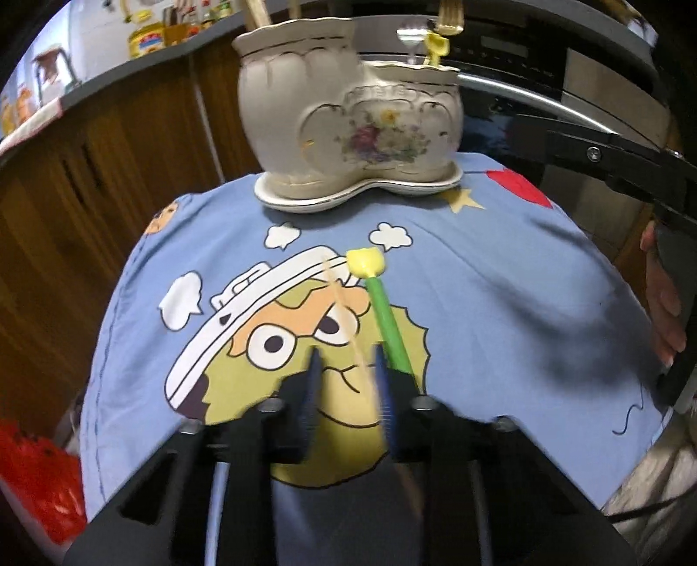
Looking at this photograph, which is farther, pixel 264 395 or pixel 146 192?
pixel 146 192

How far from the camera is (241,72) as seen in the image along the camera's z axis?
0.409 feet

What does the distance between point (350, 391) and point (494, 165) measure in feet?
1.026

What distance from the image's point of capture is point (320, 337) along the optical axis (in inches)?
5.46

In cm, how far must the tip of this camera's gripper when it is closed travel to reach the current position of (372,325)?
2.3

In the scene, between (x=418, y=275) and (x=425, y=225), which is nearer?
(x=418, y=275)

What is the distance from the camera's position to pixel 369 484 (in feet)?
0.292

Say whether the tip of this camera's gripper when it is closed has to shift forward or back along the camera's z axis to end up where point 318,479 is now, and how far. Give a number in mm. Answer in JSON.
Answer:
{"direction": "back", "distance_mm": 39}

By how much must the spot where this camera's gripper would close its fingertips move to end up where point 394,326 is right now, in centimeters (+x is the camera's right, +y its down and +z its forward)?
(2.4, -1.5, 0.6)

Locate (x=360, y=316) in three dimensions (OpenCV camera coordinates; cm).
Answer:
(0.6, 1.6, 14.7)

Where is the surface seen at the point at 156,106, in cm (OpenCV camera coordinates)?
(-51.7, -48.7, 45.4)

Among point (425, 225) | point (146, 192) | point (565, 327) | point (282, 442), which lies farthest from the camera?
point (146, 192)

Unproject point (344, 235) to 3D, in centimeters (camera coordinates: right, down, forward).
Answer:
(-0.3, -3.8, 19.4)

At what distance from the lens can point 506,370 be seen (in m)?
0.118

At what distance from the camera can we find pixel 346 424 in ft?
0.353

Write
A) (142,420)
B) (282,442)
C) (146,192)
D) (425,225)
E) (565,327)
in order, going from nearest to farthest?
(282,442) → (142,420) → (565,327) → (425,225) → (146,192)

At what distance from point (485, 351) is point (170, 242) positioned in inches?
9.78

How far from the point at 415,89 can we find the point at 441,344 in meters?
0.164

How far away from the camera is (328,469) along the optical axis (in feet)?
0.310

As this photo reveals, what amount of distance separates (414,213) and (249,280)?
0.136 metres

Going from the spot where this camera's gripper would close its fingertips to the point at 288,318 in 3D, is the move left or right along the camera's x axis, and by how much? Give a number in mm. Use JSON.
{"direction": "left", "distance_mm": 34}

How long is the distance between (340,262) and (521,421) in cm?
14.4

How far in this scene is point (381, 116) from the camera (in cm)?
15.4

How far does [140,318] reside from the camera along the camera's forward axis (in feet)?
0.478

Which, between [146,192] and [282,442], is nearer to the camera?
[282,442]

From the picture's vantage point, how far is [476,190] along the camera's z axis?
0.230m

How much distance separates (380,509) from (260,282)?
145mm
